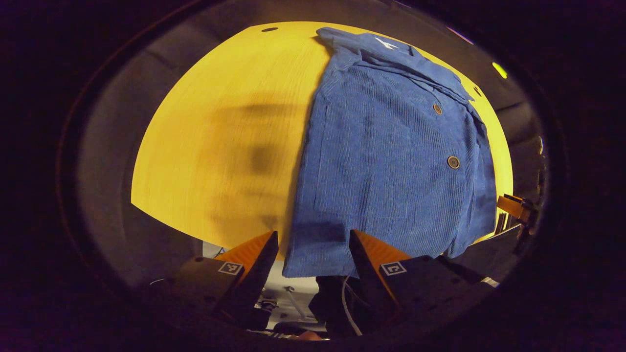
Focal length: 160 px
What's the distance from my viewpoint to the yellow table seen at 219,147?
approx. 0.149 m
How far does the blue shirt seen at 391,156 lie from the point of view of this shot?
approx. 0.153 m
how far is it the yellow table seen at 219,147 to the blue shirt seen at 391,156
approx. 0.190 m
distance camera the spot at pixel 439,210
approx. 0.145 m
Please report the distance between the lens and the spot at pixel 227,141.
approx. 0.151 m
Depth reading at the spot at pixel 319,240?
approx. 0.140 m
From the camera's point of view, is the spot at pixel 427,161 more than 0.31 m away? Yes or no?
no
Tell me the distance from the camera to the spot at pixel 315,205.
approx. 0.142 m
